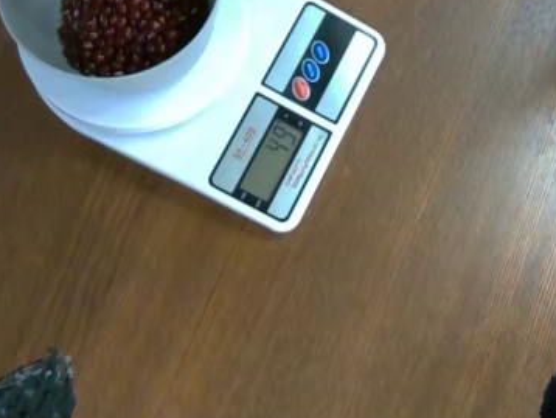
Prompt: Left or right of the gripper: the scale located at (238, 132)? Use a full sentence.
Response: Relative to the gripper, the scale located at (238, 132) is on the left.

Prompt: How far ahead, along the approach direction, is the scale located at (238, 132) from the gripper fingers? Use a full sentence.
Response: Only counting the approach direction, the scale located at (238, 132) is forward of the fingertip plane by 0.240 metres.

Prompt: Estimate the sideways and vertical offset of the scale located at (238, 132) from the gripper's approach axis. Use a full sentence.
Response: Aligning the claw with the scale located at (238, 132) in the end effector's frame takes 0.049 metres to the left and 0.023 metres down.

